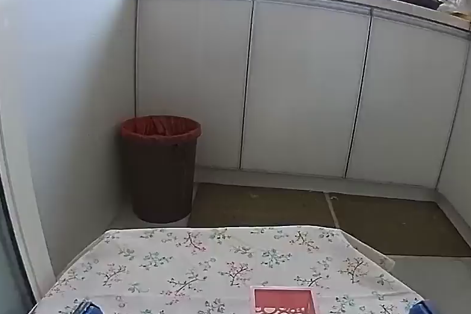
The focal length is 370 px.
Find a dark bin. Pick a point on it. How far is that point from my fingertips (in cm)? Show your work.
Where the fingertips would meet: pixel (258, 300), depth ≈ 13.1 cm
Dark bin: pixel (156, 144), depth ≈ 103.7 cm
Forward = object depth - fingertip depth = 103.7 - 13.1 = 90.6 cm
Right of the fingertips ≈ -29.5 cm
Down from the fingertips ≈ -20.5 cm
Distance = √(forward² + right² + down²) = √(90.6² + (-29.5)² + (-20.5)²) = 97.5 cm
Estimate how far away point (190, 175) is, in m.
1.181
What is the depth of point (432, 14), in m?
1.080
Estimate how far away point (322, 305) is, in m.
0.547
